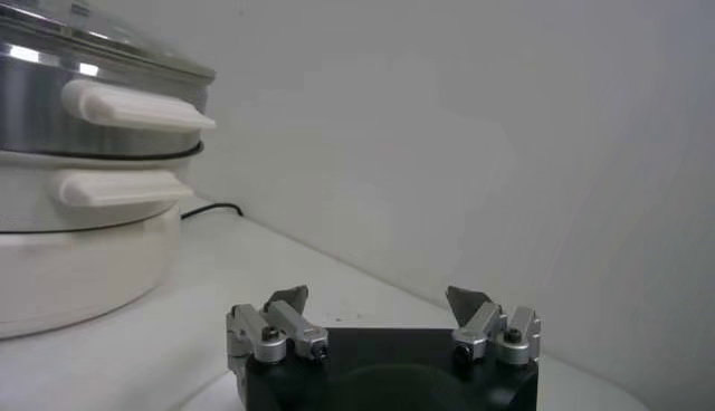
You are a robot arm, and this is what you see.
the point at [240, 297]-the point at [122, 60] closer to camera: the point at [122, 60]
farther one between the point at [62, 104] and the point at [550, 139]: the point at [550, 139]
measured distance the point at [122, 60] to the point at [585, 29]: 0.480m
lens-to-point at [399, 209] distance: 0.547m
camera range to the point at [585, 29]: 0.431m
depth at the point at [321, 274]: 0.526m
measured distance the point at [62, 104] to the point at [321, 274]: 0.365m
